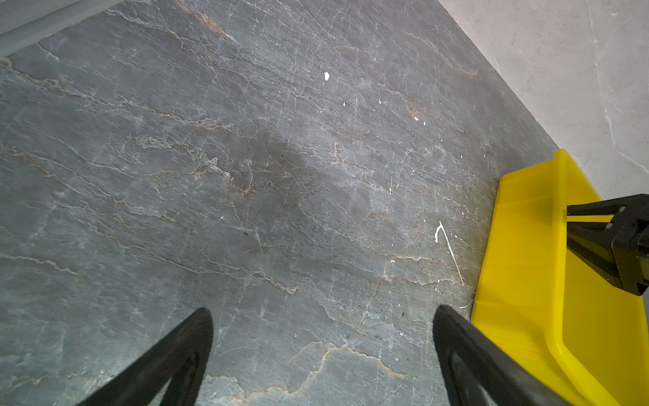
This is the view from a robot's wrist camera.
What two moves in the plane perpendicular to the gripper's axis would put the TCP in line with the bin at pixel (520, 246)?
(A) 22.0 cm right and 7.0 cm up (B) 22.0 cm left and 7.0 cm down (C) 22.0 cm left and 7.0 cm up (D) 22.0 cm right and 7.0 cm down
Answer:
(D)
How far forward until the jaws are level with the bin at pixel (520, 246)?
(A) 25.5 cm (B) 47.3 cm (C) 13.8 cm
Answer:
(C)
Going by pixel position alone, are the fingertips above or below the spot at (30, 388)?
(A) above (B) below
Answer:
(A)
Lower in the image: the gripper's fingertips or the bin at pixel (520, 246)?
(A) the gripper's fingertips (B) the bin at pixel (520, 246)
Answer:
(A)
